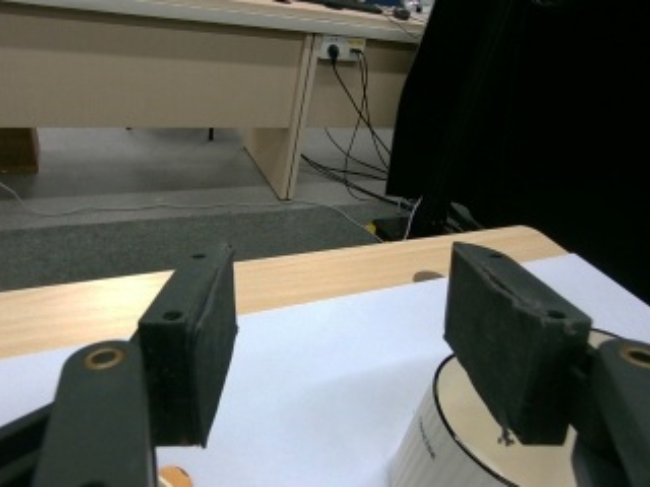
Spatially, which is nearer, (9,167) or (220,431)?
(220,431)

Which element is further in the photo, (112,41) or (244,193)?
(244,193)

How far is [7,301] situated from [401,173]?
1.501 meters

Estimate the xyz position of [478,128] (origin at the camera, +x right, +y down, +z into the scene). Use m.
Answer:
(0.519, -0.390, 1.517)

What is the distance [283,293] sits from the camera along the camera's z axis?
448 mm

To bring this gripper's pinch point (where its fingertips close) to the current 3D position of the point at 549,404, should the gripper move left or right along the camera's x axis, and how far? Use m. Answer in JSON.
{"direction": "right", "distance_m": 0.033}

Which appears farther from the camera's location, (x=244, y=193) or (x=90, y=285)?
(x=244, y=193)

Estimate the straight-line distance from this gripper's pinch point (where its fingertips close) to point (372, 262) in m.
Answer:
0.412

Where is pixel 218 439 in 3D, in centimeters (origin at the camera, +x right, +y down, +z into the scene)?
(-7.1, 13.1, 29.0)

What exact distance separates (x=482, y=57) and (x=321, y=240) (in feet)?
2.702

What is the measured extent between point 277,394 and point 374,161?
2.194 metres

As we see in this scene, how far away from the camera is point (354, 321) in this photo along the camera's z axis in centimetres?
40.7

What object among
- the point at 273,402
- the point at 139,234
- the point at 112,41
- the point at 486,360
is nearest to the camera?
the point at 486,360

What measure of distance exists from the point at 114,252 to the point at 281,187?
0.749 m

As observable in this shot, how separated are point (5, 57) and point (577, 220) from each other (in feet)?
5.553

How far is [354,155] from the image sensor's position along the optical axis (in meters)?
2.442

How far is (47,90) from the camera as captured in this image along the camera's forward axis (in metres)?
1.280

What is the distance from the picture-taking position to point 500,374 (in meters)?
0.083

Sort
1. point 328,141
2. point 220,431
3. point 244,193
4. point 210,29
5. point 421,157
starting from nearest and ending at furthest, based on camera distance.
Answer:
point 220,431 → point 210,29 → point 421,157 → point 244,193 → point 328,141

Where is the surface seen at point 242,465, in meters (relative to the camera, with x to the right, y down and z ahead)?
(-0.053, 0.143, 0.279)

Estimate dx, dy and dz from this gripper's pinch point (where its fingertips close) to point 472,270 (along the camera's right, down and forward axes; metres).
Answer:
(0.026, -0.002, -0.021)

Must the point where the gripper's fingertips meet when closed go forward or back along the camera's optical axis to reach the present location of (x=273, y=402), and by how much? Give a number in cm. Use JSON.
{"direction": "forward", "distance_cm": 20.7}

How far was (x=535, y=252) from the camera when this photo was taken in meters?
0.610

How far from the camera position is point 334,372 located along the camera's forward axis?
35.5 centimetres

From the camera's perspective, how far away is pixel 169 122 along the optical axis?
150.7 centimetres

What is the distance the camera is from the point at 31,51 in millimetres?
1199

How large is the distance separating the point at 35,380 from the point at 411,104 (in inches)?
58.37
